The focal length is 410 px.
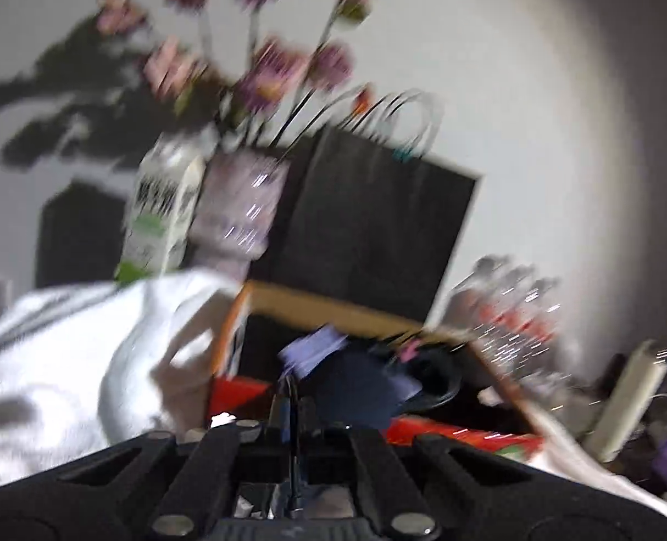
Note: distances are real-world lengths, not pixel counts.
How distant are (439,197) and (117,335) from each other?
1.549 feet

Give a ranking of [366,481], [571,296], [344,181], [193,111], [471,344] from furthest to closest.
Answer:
[571,296] > [193,111] > [344,181] > [471,344] > [366,481]

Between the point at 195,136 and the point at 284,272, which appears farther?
the point at 195,136

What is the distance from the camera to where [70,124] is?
643mm

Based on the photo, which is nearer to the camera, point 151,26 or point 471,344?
point 471,344

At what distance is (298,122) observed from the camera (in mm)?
660

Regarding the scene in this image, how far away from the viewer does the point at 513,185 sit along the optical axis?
69.7 cm

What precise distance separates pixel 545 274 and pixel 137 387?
0.730m

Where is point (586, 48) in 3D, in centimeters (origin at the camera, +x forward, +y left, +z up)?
(63.7, -52.9, 46.6)

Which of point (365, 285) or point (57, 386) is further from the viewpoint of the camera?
point (365, 285)

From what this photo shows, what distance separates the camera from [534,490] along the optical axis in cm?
6.2

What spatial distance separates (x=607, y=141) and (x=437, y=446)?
866mm

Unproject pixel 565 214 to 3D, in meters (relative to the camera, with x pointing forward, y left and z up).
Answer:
(0.711, -0.455, 0.117)

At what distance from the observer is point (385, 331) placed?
1.761 feet

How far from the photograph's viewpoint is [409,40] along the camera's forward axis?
2.082 feet

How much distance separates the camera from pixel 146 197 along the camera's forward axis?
0.516 meters

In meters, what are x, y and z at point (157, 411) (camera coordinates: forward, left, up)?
(0.307, 0.146, -0.117)

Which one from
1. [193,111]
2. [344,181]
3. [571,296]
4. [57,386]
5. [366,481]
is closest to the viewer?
[366,481]

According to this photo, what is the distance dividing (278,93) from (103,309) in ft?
1.065

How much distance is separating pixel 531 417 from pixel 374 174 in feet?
1.294

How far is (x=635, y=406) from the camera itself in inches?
19.69

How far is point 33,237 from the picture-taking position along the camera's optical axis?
2.252 feet

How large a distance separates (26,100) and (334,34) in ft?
2.069
